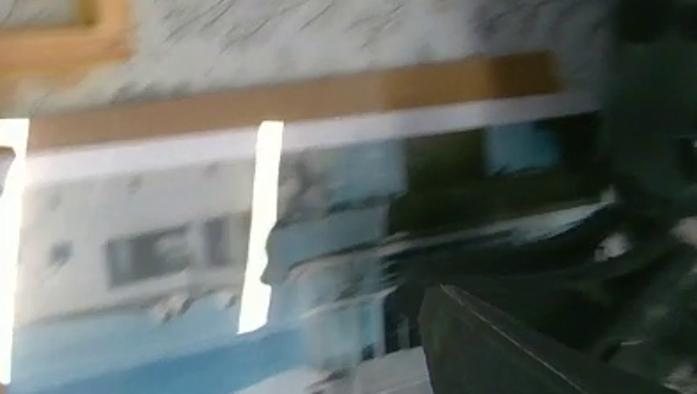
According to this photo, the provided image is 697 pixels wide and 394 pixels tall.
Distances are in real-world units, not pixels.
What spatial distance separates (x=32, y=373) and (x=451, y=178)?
0.855ft

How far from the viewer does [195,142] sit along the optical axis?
0.37 metres

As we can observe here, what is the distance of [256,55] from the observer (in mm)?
395

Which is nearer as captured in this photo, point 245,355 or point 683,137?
point 245,355

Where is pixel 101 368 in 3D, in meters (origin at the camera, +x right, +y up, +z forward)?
(-0.118, -0.082, 0.352)

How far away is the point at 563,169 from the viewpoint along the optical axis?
0.52 m

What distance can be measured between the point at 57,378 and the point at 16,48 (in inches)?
6.02

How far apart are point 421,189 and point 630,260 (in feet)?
0.47

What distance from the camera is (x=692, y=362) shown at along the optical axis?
36.5 cm

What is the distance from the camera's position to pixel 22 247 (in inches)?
12.90

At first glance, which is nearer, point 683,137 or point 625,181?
point 683,137

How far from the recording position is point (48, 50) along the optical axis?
31.8 cm

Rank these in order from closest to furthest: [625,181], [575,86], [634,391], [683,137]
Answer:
[634,391] → [683,137] → [625,181] → [575,86]

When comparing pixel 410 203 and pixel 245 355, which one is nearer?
pixel 245 355

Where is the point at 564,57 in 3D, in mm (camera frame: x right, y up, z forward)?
(135, 89, 520)

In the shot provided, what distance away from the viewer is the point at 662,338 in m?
0.36

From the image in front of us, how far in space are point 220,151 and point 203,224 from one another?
3.8 cm

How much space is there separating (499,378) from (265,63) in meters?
0.30

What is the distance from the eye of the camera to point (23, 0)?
32.6 centimetres

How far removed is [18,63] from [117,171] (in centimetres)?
6.8

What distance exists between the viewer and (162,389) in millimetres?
370

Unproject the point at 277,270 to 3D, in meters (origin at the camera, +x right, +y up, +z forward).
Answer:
(-0.039, -0.039, 0.403)

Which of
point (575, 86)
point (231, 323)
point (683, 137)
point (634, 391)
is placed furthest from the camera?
point (575, 86)
